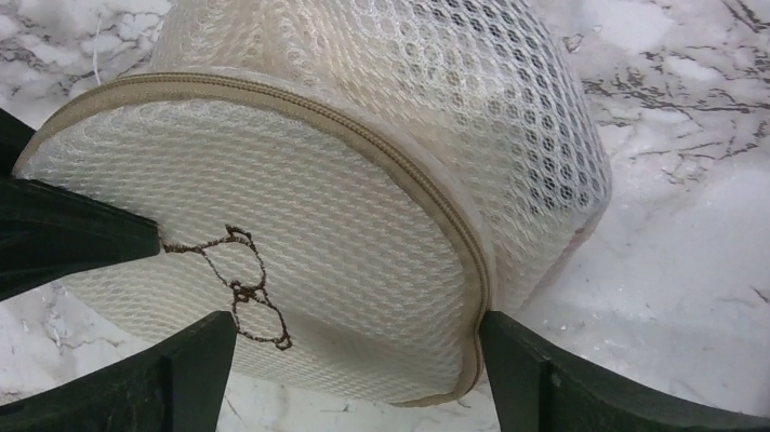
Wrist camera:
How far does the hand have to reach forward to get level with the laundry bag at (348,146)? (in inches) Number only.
0.4
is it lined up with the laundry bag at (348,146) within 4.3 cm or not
No.
